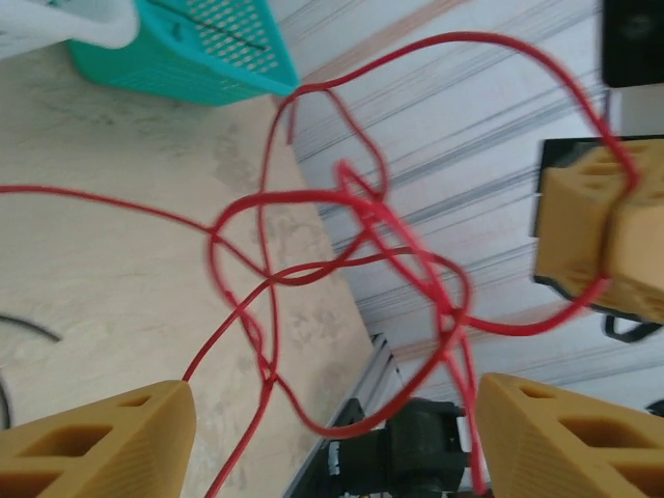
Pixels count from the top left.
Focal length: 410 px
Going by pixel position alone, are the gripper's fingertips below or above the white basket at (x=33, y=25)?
In the photo, the gripper's fingertips are below the white basket at (x=33, y=25).
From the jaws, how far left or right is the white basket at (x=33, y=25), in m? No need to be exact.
About 0.14 meters to the left, I think.
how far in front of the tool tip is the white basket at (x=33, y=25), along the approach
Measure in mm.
It's 148 millimeters.
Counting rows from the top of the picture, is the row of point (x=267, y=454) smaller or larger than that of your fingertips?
The row number is larger for point (x=267, y=454).
